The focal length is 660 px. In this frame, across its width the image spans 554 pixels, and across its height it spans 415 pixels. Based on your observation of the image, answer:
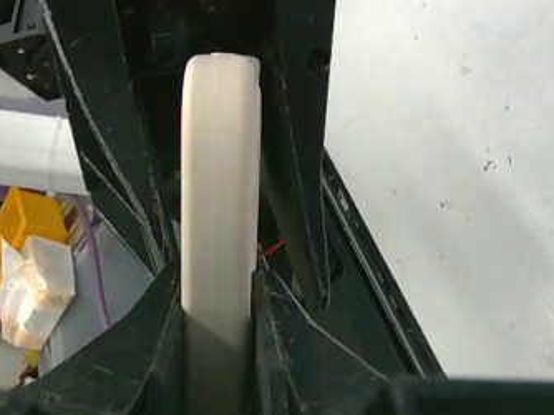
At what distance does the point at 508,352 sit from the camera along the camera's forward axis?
0.42m

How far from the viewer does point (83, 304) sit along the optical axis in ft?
3.04

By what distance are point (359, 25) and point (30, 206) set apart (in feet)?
2.06

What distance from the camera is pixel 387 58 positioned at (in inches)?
22.70

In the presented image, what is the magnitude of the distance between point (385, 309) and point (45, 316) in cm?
62.2

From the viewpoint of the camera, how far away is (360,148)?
1.887ft

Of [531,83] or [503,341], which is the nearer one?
[503,341]

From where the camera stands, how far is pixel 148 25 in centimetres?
21.3

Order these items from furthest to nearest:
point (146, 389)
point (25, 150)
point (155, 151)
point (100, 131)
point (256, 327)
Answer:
point (25, 150)
point (155, 151)
point (100, 131)
point (256, 327)
point (146, 389)

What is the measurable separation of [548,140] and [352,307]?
195 millimetres

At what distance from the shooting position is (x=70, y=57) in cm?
19.2

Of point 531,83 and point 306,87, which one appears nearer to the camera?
point 306,87

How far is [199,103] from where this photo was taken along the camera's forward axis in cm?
10.2

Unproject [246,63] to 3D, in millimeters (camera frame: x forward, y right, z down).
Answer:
(108, -5, -24)

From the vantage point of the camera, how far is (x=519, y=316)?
1.384 ft

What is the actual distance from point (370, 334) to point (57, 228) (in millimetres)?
653

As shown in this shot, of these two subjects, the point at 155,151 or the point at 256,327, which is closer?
the point at 256,327

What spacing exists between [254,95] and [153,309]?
4.0 cm

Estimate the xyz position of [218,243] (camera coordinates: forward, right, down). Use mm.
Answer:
(106, -10, 6)

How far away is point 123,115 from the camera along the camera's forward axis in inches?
7.86

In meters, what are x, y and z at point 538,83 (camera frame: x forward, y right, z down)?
(0.454, 0.177, -0.084)

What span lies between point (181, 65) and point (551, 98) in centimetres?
30.8

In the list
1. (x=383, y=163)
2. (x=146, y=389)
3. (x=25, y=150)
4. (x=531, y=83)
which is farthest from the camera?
(x=383, y=163)
